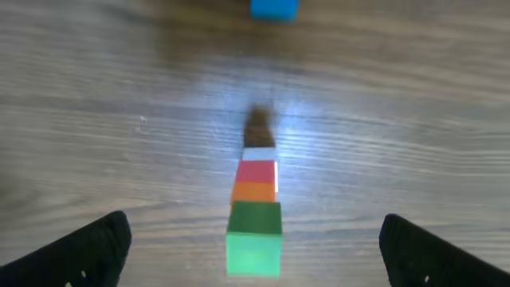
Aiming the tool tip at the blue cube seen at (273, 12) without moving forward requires 0.4 inches right and 2.8 inches up.
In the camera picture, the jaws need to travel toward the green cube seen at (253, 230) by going down.
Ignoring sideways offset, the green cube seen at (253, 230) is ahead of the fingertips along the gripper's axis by 0.7 inches.
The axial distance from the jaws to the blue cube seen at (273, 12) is 3.7 inches.
